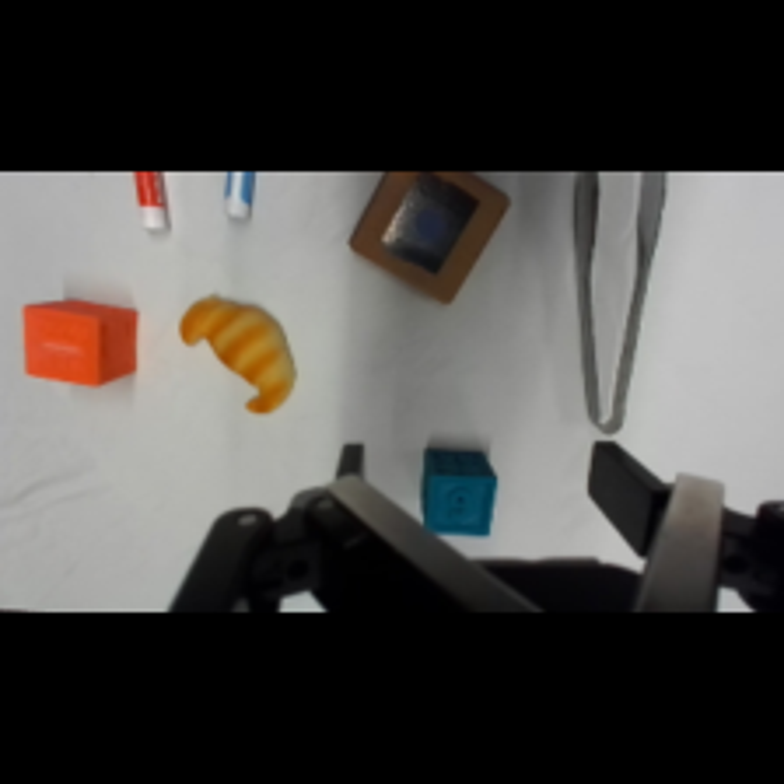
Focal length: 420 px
Do you think the teal-blue cube at (x=460, y=488) is narrow enough for the gripper fingers if they open to 10 centimeters?
a: Yes
b: No
-> a: Yes
In terms of the image's left and right, which way does the teal-blue cube at (x=460, y=488) go to reach the block at (x=71, y=341)?
a: left
b: right
-> a: left
Which vertical direction in the frame gets the block at (x=71, y=341) over to the teal-blue cube at (x=460, y=488)?
a: down
b: up
-> a: down
